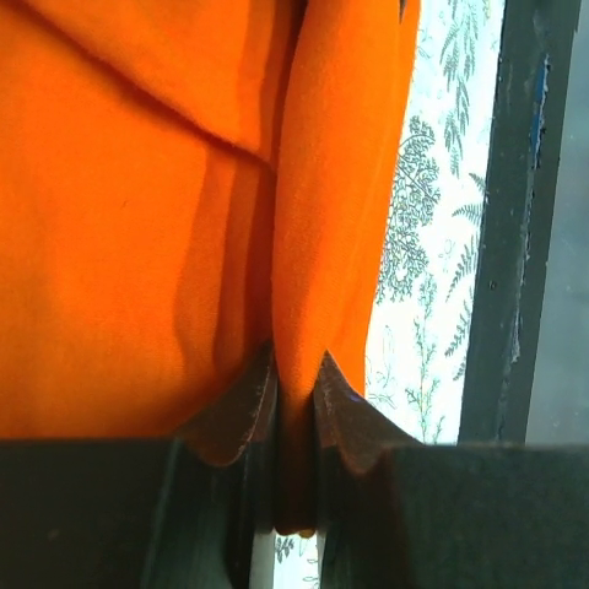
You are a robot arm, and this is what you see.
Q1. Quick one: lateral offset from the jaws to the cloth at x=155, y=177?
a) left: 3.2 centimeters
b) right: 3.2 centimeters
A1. a

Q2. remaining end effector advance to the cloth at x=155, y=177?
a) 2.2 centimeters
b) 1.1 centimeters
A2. b

